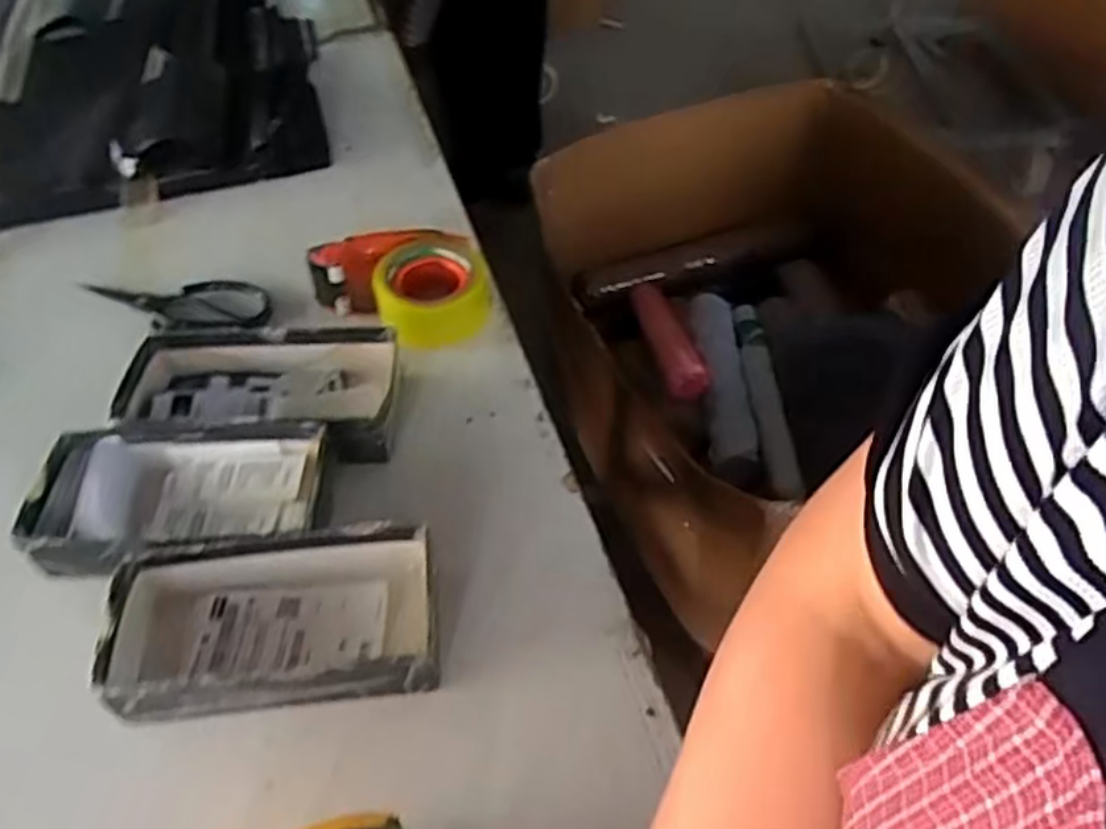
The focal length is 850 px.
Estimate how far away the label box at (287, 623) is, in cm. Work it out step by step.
Edges: (95, 647), (437, 605)
Physical size across the line of sight ≈ 23.9 cm
Apparent size = √((437 - 95)² + (647 - 605)²) = 345 px
Distance = focal length × physical size / apparent size = 850 × 23.9 / 345 = 58.9 cm
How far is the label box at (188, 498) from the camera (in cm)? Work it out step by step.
Edges: (15, 514), (323, 474)
Physical size across the line of sight ≈ 24.1 cm
Apparent size = √((323 - 15)² + (514 - 474)²) = 311 px
Distance = focal length × physical size / apparent size = 850 × 24.1 / 311 = 65.9 cm
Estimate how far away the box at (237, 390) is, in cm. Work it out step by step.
Edges: (115, 393), (395, 393)
Physical size across the line of sight ≈ 24.4 cm
Apparent size = 395 - 115 = 280 px
Distance = focal length × physical size / apparent size = 850 × 24.4 / 280 = 74.1 cm
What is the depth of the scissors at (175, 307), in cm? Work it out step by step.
Edges: (94, 293), (265, 290)
Physical size across the line of sight ≈ 17.4 cm
Apparent size = √((265 - 94)² + (293 - 290)²) = 171 px
Distance = focal length × physical size / apparent size = 850 × 17.4 / 171 = 86.5 cm
